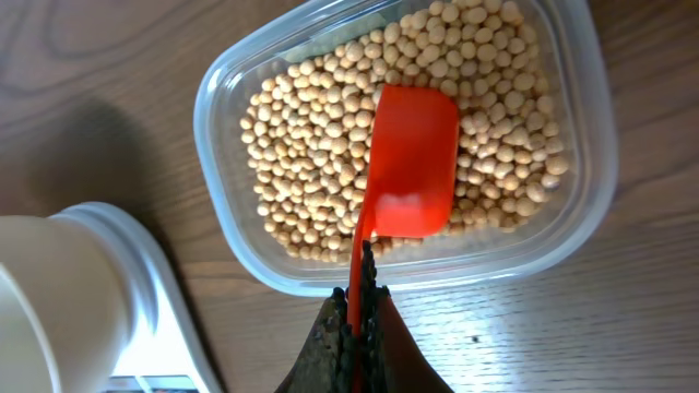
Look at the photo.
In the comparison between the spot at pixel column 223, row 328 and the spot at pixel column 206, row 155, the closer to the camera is the spot at pixel column 206, row 155.
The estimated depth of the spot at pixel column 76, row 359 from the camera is 21.9 cm.
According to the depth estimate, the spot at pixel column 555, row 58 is 11.7 cm from the camera.
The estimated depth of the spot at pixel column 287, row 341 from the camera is 26.8 cm.
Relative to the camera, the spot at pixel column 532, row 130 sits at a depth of 12.9 cm.
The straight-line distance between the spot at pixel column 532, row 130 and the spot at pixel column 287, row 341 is 22.4 cm.
